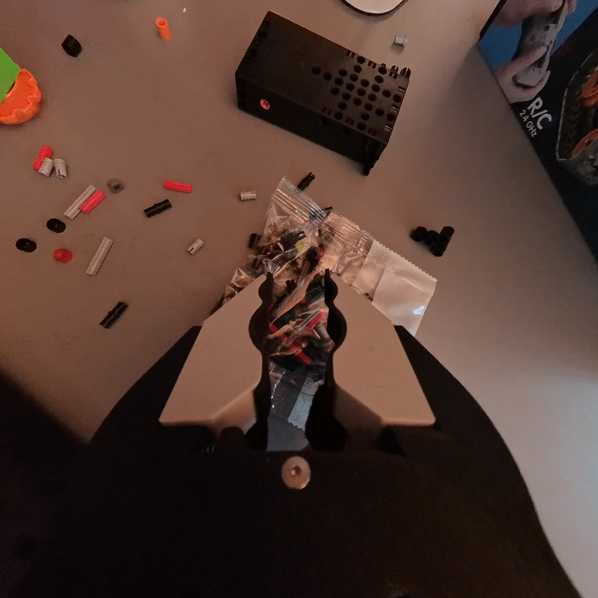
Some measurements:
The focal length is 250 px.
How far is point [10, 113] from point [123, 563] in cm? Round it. 23
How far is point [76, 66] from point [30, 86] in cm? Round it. 3
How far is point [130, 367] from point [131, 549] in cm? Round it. 12
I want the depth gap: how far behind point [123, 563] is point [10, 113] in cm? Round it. 11
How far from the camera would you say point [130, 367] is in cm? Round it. 14
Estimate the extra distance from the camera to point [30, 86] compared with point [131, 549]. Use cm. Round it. 11
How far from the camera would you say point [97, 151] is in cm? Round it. 16
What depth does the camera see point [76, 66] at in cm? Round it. 17
